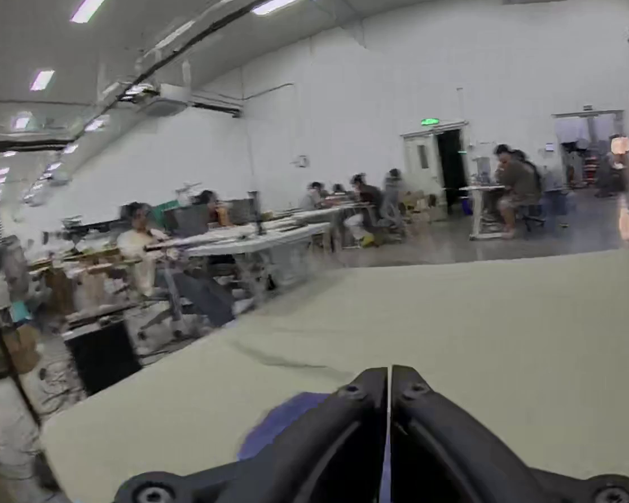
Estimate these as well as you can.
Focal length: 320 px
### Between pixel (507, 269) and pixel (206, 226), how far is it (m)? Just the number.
2.20

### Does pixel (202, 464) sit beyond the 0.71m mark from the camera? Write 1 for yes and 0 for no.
0

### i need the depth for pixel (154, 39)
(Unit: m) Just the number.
5.60

